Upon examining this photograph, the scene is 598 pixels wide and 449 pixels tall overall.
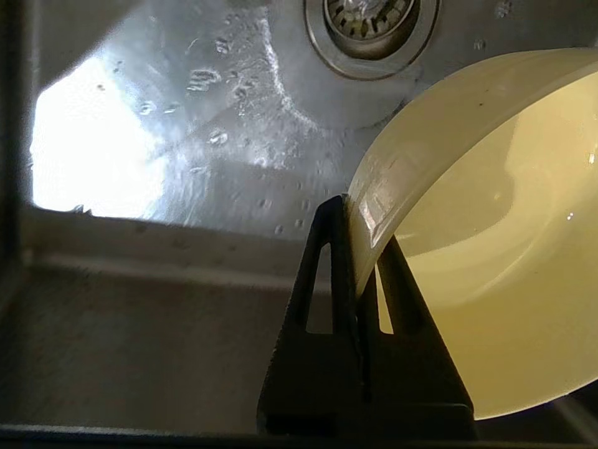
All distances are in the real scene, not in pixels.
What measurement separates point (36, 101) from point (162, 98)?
3.54 inches

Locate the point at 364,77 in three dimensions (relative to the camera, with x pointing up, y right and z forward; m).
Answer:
(0.131, 0.059, 0.365)

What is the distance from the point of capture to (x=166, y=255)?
0.375 m

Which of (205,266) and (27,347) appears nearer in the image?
(27,347)

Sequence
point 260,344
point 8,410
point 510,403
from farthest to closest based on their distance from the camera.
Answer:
point 260,344 → point 8,410 → point 510,403

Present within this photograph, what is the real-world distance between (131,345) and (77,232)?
12.0 centimetres

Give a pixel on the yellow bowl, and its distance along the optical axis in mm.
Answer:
(536, 249), 172 mm

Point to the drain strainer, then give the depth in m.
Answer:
[369,25], 0.348 m

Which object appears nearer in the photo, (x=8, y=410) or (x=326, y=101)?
(x=8, y=410)

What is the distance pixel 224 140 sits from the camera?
35.6cm

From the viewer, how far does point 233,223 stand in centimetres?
38.7

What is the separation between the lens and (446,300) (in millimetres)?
178

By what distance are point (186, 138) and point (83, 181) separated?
0.298 feet

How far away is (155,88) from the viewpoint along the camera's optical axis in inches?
12.76

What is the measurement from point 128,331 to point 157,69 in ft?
0.662

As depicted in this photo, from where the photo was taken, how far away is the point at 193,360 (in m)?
0.292

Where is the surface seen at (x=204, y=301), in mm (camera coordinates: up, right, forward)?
(-66, -81, 350)

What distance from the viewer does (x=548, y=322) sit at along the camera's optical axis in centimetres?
16.2

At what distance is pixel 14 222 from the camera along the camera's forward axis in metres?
0.327
